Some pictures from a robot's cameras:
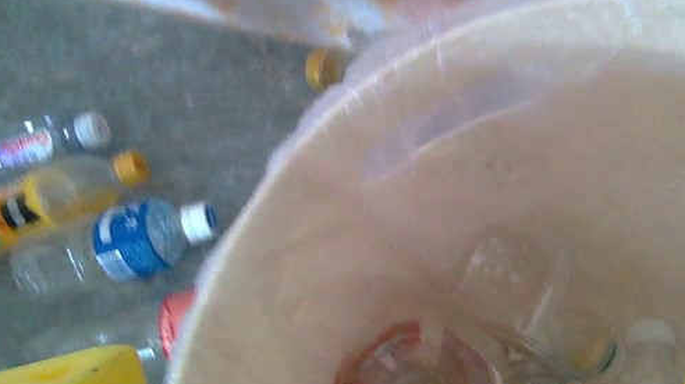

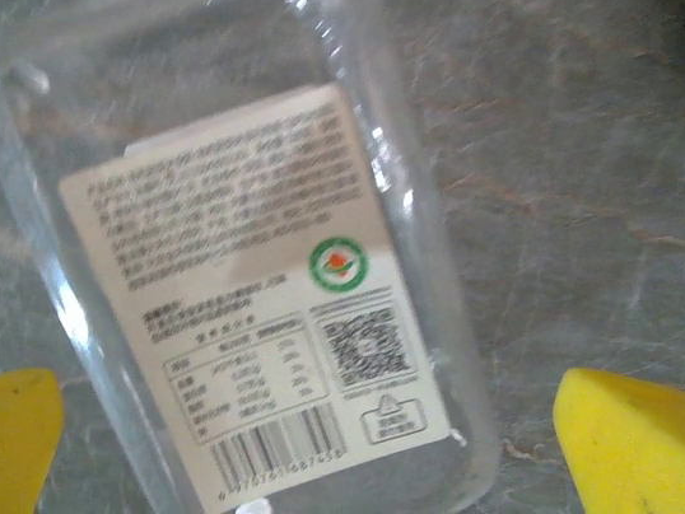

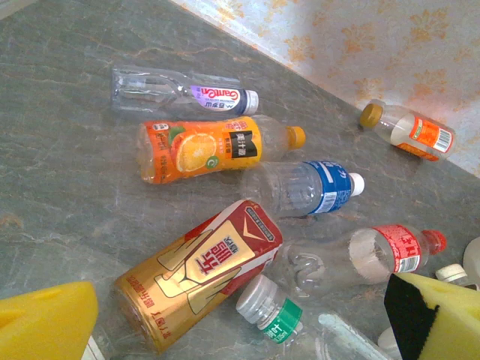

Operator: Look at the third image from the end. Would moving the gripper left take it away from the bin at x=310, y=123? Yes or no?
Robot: no
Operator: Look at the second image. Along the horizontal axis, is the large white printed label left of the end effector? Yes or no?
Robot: yes
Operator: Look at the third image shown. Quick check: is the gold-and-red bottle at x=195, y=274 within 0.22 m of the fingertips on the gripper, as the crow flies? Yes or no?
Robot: yes
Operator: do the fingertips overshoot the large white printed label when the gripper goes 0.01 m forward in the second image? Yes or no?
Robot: no
